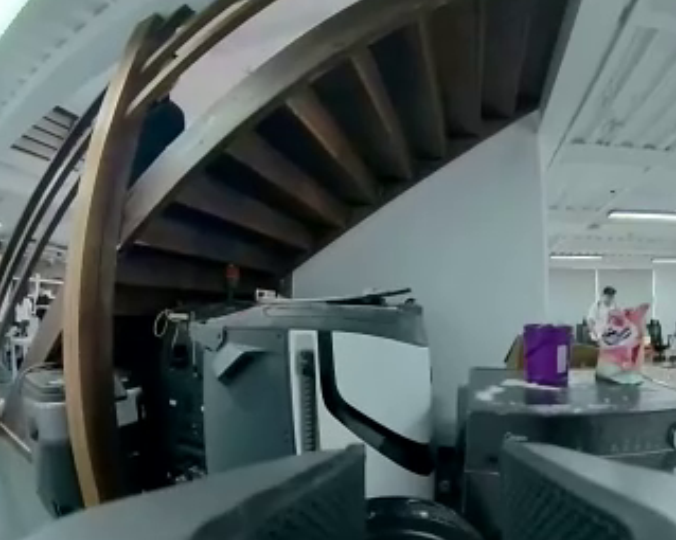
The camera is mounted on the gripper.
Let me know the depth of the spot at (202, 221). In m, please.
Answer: 1.633 m
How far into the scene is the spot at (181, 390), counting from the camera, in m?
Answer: 1.620 m
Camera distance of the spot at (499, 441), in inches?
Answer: 21.4 in
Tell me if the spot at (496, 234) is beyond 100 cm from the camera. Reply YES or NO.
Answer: YES
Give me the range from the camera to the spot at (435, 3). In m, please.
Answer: 0.885 m
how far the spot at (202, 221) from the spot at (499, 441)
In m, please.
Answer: 1.598 m
